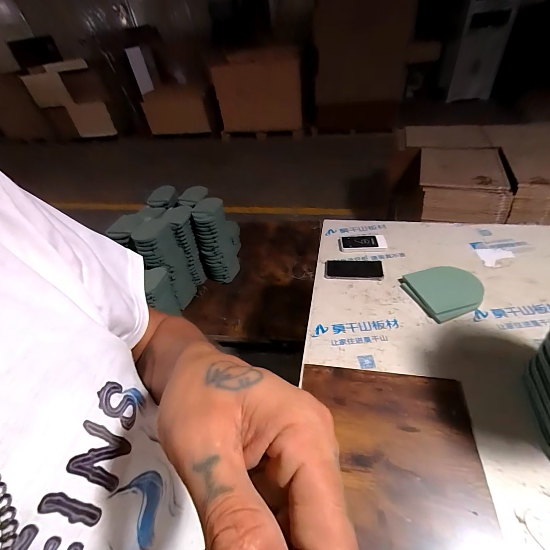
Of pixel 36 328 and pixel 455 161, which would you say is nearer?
pixel 36 328

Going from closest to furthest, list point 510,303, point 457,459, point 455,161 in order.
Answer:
point 457,459 → point 510,303 → point 455,161

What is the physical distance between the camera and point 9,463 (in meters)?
0.141

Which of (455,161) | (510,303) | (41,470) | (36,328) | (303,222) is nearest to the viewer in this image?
(41,470)

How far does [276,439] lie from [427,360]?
660 mm

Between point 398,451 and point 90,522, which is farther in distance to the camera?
point 398,451

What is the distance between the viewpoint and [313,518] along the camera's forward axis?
0.095 metres

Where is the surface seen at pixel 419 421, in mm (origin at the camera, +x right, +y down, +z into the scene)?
(283, 286, 569)

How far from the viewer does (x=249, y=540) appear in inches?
3.43

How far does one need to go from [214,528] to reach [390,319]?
0.737 meters

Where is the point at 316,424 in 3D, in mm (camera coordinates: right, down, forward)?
(16, 58, 114)

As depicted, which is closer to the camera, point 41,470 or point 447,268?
point 41,470

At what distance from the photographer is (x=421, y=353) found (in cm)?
67.5

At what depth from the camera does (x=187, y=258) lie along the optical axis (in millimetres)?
1790

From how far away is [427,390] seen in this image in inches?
24.04

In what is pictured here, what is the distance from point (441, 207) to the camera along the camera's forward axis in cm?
136.7

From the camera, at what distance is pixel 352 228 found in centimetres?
105.2

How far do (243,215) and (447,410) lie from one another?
7.460ft

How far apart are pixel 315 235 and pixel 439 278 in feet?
4.553

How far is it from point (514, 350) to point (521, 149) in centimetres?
137.6

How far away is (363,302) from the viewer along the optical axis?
0.808m

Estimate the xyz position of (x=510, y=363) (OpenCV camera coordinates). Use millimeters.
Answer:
(510, 192, 632)

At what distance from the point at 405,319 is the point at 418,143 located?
138.4 centimetres
